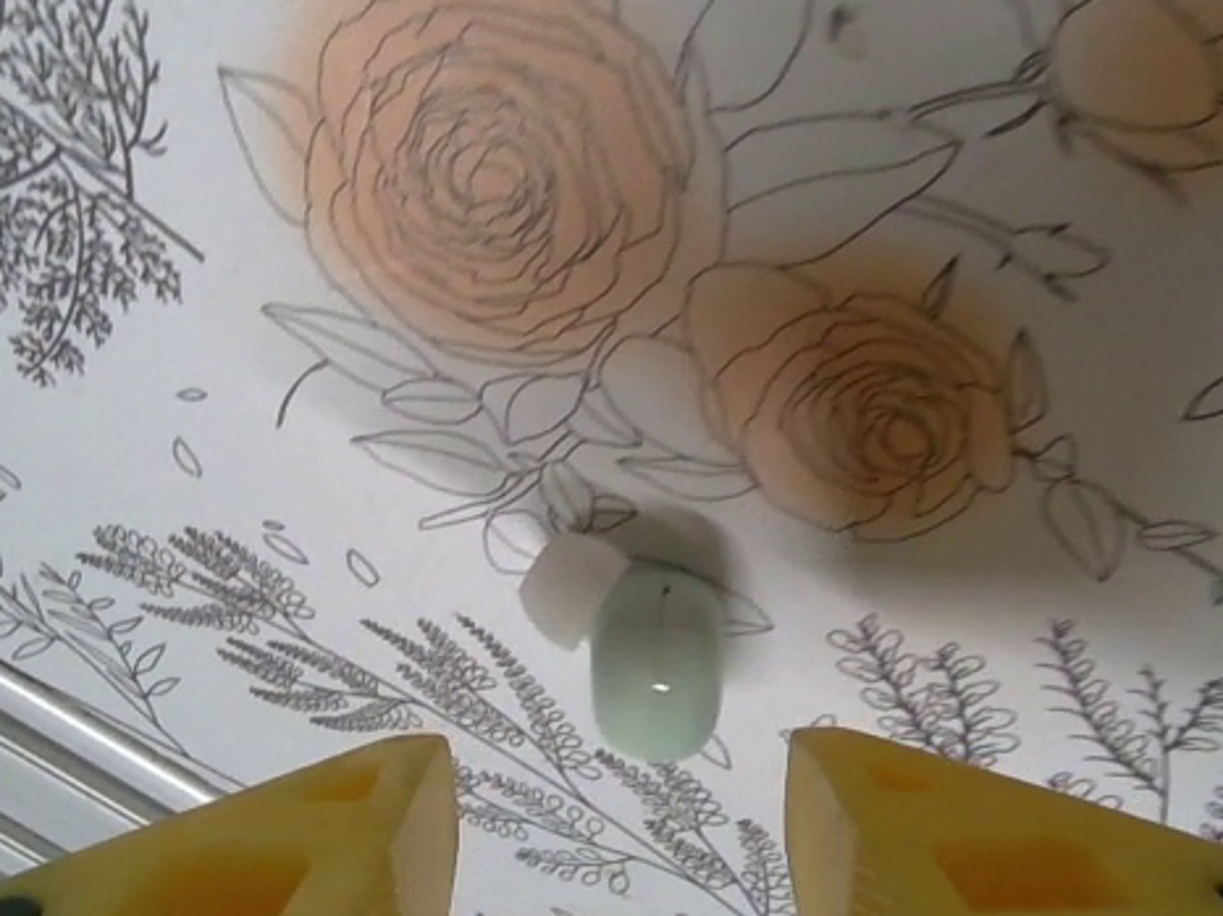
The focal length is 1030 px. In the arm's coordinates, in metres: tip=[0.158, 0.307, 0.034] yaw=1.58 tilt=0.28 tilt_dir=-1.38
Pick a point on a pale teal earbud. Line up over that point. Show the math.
Pale teal earbud: at (649, 618)
Where the gripper would land: (640, 719)
Gap right in the picture ≈ -0.001 m
Gap up in the picture ≈ 0.007 m
Picture right, in the arm's axes = (cos(yaw), sin(yaw)) = (cos(1.58), sin(1.58)) = (-0.009, 1.000)
Picture up, in the arm's axes = (-sin(yaw), cos(yaw)) = (-1.000, -0.009)
Move = gap right × picture right + gap up × picture up = -0.001 × (-0.009, 1.000) + 0.007 × (-1.000, -0.009) = (-0.007, -0.001) m
New position = tip + move = (0.158, 0.307) + (-0.007, -0.001) = (0.151, 0.306) m
Distance to move = √((-0.007)² + (-0.001)²) = 0.007 m
Lined up before moving (within 0.02 m)? 0.007 < 0.02, so yes
